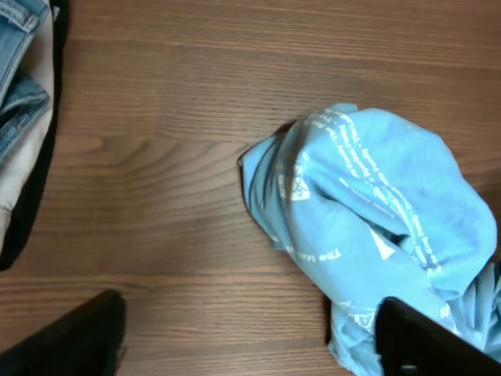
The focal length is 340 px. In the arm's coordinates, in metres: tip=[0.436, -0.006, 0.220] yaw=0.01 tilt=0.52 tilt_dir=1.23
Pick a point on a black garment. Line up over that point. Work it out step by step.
Black garment: at (25, 210)
Where the gripper would land: (204, 231)
Gap right in the picture ≈ -0.144 m
Gap up in the picture ≈ 0.019 m
Picture right, in the arm's axes = (cos(yaw), sin(yaw)) = (cos(0.01), sin(0.01)) = (1.000, 0.010)
Picture up, in the arm's axes = (-sin(yaw), cos(yaw)) = (-0.010, 1.000)
Move = gap right × picture right + gap up × picture up = -0.144 × (1.000, 0.010) + 0.019 × (-0.010, 1.000) = (-0.144, 0.018) m
New position = tip + move = (0.436, -0.006) + (-0.144, 0.018) = (0.292, 0.012) m
Distance to move = √((-0.144)² + 0.018²) = 0.145 m
Lined up to begin with (within 0.02 m)? 0.145 ≥ 0.02, so no
